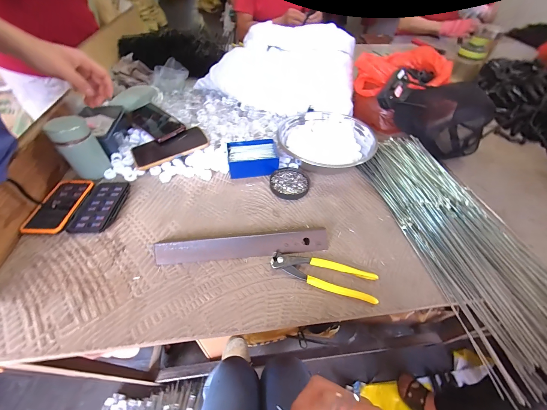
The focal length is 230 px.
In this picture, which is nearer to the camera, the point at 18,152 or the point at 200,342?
the point at 18,152

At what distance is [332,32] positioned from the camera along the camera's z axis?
65.7 cm

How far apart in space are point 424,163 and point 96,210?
0.684 meters

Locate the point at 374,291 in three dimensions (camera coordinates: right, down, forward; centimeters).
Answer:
(15.7, 13.4, 36.1)

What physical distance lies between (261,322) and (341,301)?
12.3 centimetres

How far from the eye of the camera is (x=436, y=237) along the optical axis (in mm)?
417

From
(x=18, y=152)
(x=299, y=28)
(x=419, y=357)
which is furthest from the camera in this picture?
(x=419, y=357)

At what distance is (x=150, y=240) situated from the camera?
0.415 metres

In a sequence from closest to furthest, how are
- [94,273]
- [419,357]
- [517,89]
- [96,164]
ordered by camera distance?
[94,273] < [96,164] < [517,89] < [419,357]

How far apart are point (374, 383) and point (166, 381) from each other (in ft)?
2.550

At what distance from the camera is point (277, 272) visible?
376 millimetres

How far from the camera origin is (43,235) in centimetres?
41.8

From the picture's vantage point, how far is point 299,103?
0.681 meters

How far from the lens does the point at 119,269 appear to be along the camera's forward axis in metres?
0.375

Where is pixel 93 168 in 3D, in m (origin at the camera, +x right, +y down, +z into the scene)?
(-0.388, -0.079, 0.504)

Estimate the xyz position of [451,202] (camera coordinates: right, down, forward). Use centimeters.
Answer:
(33.9, -0.5, 44.5)

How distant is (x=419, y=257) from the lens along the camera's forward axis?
403 mm

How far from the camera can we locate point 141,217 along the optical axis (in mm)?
446

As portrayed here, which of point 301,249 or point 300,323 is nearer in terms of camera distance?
point 300,323

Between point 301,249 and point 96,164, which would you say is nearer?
point 301,249

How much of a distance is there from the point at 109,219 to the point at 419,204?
23.25 inches

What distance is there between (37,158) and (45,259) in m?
0.209

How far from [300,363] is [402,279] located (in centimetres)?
32.1
